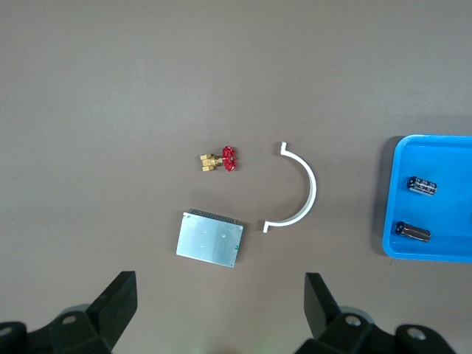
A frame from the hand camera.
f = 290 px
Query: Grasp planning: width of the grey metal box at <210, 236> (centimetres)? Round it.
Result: 13
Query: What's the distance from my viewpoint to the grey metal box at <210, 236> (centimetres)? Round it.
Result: 61
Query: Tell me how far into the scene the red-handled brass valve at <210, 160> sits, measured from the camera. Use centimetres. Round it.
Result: 60
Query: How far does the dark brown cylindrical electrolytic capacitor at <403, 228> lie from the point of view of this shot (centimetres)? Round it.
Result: 60
